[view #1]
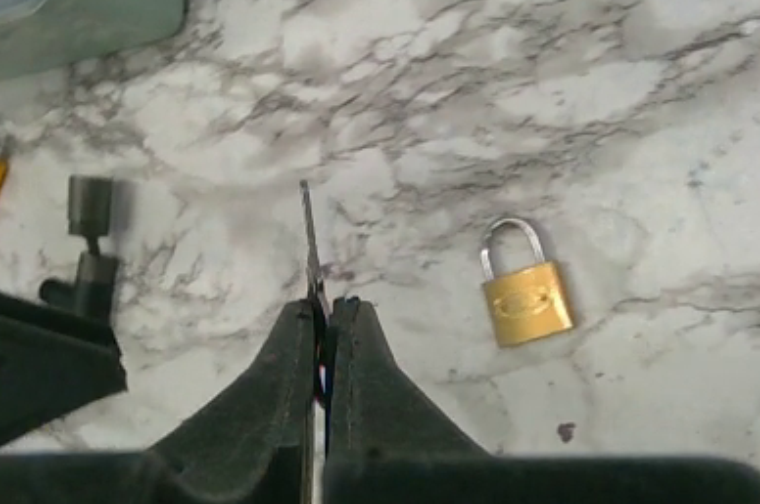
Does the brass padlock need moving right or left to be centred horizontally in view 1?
left
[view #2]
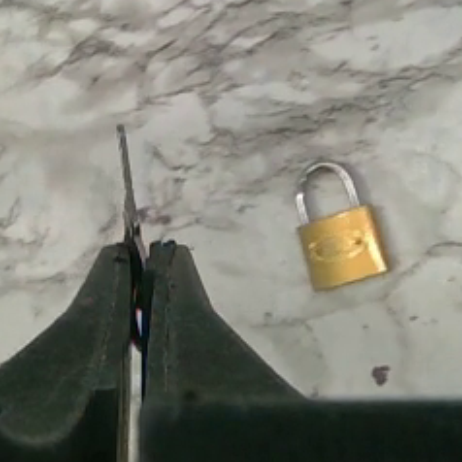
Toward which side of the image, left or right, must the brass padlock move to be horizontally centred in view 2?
left
